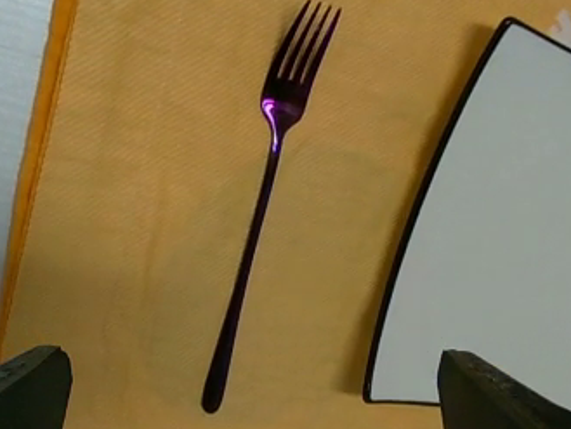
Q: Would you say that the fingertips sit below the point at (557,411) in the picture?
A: no
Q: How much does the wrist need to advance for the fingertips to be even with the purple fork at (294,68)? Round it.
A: 0.20 metres
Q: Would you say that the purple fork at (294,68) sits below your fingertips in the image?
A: no
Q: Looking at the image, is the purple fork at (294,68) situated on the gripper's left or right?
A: right
